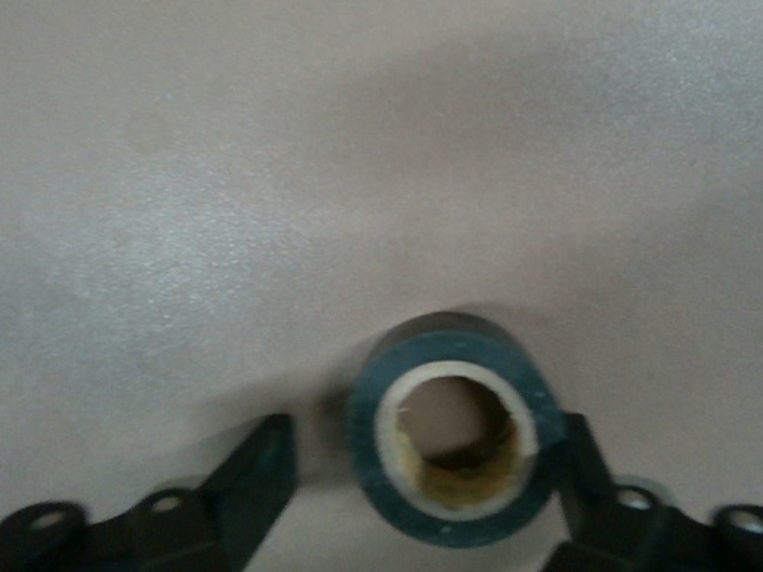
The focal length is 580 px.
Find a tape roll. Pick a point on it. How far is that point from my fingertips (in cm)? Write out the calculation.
Where the fingertips would meet: at (425, 460), depth ≈ 16.4 cm
Tape roll: at (459, 507), depth ≈ 12.7 cm
Forward = object depth - fingertip depth = 12.7 - 16.4 = -3.7 cm
Right of the fingertips ≈ 1.0 cm
Down from the fingertips ≈ -0.3 cm
Total distance = √(forward² + right² + down²) = √((-3.7)² + 1.0² + (-0.3)²) = 3.8 cm
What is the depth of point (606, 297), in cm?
14.2
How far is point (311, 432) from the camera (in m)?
0.143
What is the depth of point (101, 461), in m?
0.139
